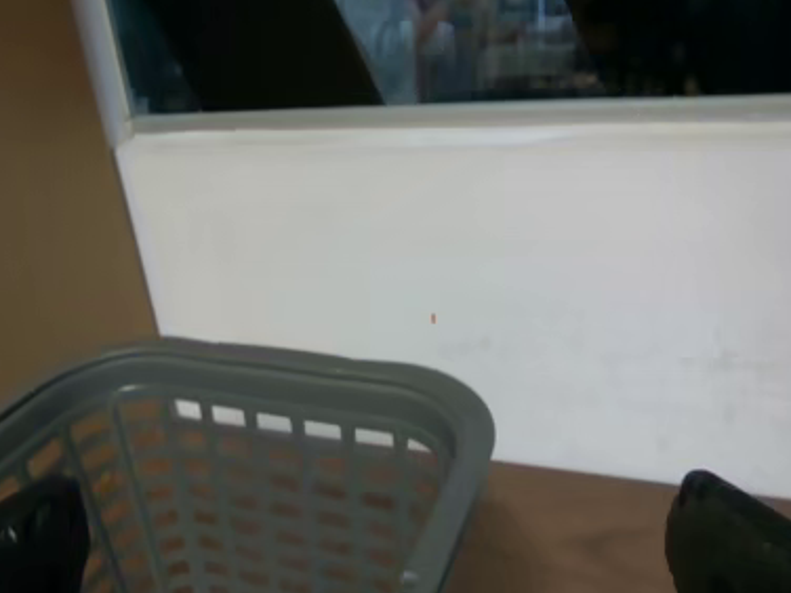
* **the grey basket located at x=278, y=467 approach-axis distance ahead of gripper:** 26.6 cm
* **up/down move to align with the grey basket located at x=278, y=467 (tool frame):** Down: 23.8 cm
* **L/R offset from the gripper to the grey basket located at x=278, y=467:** Left: 6.2 cm
